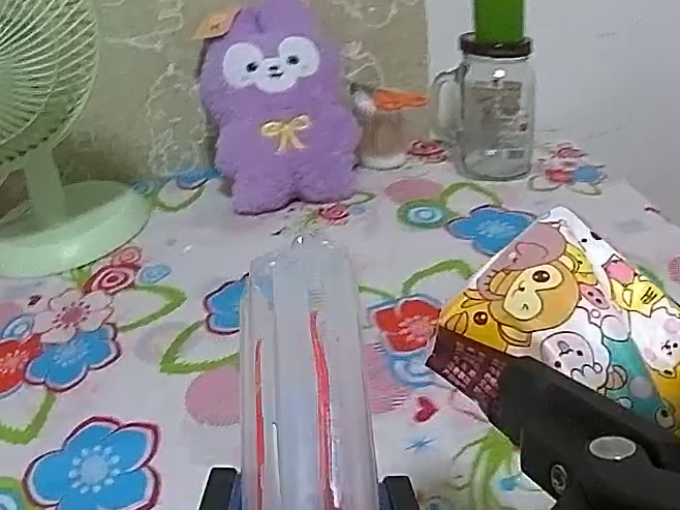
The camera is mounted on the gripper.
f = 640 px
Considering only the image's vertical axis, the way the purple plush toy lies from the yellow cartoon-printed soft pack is up.
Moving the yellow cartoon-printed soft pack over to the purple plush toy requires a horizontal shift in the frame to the left.
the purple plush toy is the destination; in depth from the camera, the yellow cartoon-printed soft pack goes farther
